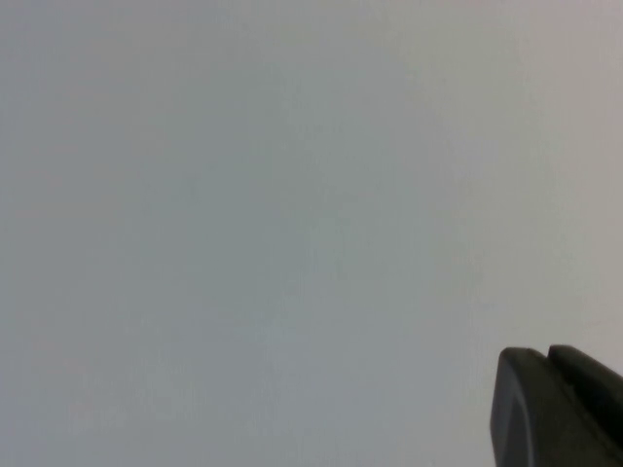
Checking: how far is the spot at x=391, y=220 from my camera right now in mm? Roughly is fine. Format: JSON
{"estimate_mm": 477}
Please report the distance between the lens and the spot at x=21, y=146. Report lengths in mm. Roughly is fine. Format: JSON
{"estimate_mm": 483}
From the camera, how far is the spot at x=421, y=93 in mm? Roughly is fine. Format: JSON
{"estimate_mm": 467}
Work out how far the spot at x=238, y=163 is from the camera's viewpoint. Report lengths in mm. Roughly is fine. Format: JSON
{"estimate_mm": 478}
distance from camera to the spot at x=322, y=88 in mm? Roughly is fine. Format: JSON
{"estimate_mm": 471}
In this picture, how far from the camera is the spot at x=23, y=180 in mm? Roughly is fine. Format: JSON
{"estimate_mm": 486}
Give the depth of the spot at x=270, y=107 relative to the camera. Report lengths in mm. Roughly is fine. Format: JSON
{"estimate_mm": 473}
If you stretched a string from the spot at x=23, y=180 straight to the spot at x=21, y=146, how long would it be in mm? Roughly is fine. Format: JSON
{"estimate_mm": 28}
